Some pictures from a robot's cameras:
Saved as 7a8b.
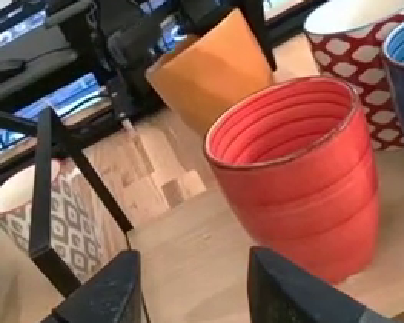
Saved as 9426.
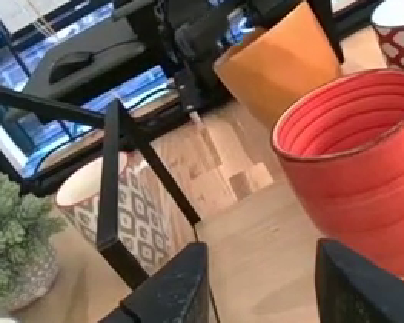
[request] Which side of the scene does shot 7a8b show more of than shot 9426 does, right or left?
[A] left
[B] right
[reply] [B] right
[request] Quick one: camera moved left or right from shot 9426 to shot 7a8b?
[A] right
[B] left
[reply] [A] right
